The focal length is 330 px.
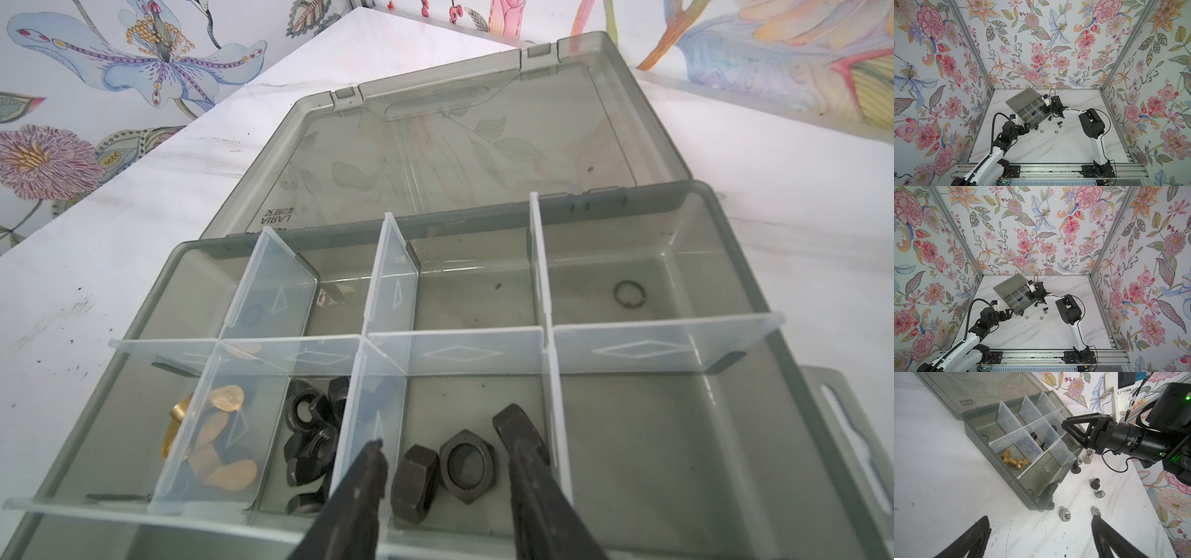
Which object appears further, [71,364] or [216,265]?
[71,364]

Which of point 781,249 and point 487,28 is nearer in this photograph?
point 781,249

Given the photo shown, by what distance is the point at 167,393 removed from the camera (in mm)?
194

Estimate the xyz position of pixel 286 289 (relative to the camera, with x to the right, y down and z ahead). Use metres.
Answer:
(-0.096, 0.005, 0.195)

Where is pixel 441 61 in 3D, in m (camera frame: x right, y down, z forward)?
(-0.005, -0.215, 0.339)

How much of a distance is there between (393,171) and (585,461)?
0.726 ft

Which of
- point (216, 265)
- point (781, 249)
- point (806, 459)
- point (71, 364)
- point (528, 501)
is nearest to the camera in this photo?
point (528, 501)

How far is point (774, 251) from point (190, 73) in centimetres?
61.8

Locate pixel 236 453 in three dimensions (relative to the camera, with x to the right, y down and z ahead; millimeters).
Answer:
(-99, 76, 156)

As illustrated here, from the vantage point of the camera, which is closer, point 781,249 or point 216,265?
point 781,249

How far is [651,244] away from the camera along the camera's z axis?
18.0 cm

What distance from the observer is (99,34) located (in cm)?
35.6

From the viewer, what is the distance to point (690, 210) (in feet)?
0.50

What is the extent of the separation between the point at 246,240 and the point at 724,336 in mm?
239

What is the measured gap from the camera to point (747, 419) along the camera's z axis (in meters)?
0.13

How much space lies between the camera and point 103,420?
6.46 inches

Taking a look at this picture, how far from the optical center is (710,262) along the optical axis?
0.14m

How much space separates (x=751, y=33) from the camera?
230 millimetres

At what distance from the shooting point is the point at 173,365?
0.646 ft

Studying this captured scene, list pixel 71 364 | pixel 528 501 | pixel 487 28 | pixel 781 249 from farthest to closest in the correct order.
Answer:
pixel 487 28, pixel 71 364, pixel 781 249, pixel 528 501

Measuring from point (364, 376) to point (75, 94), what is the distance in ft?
1.70

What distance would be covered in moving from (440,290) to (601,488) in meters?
0.12

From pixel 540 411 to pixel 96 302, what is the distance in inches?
14.38
